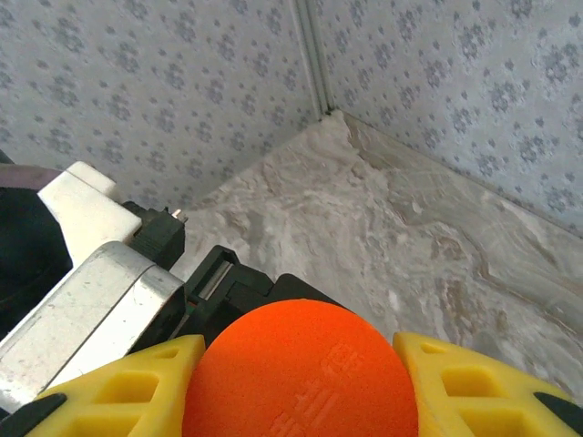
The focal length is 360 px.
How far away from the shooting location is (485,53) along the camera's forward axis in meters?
0.48

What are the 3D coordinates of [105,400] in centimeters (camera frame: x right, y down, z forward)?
(-3.7, 3.6, 6.9)

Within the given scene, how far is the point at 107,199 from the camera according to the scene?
10.3 centimetres

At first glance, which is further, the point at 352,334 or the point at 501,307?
the point at 501,307

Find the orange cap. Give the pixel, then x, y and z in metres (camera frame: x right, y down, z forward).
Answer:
(301,356), at (0.002, 0.029, 0.076)

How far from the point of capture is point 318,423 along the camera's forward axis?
2.73 inches

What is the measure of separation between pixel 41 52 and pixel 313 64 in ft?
1.69

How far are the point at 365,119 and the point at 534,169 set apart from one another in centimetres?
37.5

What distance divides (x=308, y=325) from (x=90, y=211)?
0.228 feet

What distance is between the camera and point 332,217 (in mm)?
645

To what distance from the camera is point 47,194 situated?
0.330 feet

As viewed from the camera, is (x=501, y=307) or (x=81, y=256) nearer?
(x=81, y=256)

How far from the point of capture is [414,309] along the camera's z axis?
0.50 meters

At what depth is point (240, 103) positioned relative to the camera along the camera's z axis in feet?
2.53

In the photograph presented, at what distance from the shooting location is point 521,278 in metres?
0.49

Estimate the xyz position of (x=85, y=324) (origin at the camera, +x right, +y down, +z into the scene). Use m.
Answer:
(-0.046, 0.023, 0.078)

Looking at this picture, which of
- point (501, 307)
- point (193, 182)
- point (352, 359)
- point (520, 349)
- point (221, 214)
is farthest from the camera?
point (193, 182)

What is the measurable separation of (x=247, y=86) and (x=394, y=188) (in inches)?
14.96
